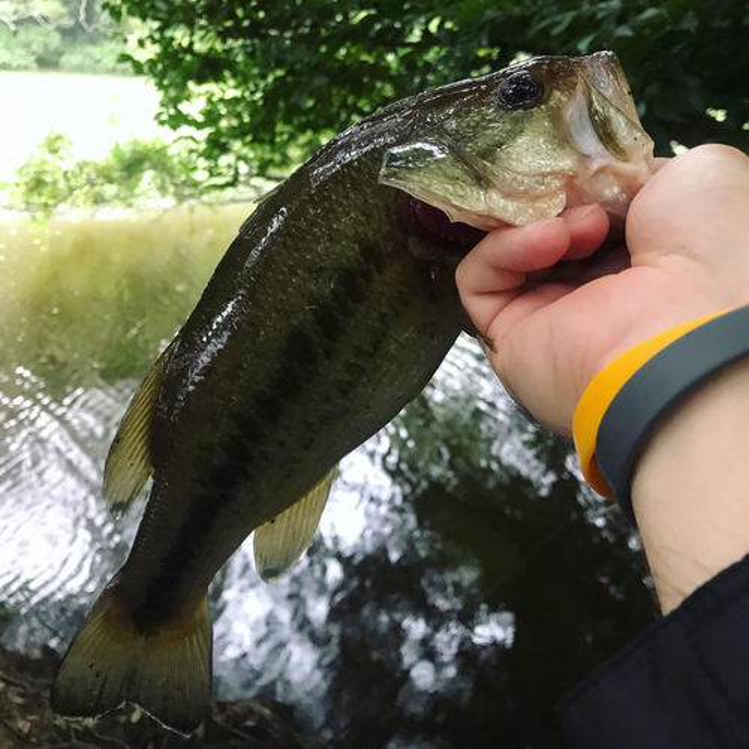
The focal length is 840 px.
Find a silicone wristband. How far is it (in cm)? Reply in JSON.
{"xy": [608, 393], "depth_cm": 21.6}
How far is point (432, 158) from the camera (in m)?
0.255
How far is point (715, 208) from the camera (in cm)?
23.4
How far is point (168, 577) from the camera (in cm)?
32.4
